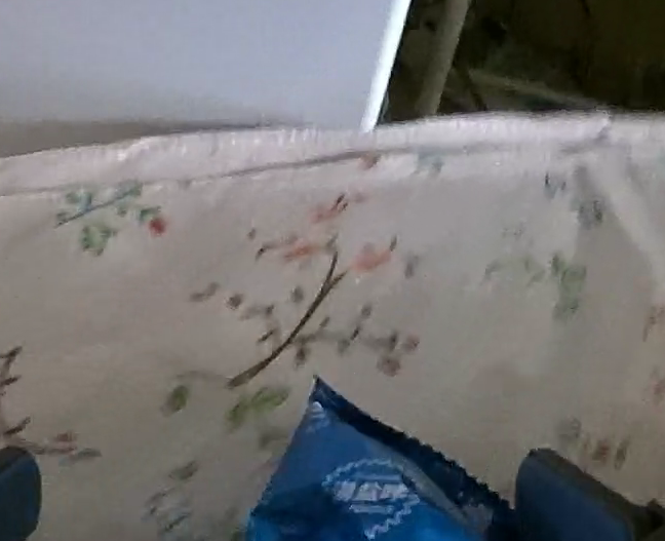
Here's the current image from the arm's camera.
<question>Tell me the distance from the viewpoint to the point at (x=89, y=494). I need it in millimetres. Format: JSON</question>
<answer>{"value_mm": 154}</answer>
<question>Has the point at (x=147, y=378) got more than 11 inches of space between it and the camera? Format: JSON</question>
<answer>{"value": false}</answer>
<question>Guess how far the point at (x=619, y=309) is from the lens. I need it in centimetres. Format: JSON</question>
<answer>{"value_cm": 20.8}</answer>
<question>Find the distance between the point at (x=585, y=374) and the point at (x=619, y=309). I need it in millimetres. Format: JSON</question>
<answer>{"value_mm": 27}</answer>
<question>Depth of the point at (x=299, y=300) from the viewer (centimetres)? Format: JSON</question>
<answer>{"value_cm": 19.3}</answer>
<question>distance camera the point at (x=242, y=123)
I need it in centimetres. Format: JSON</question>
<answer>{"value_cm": 22.4}</answer>
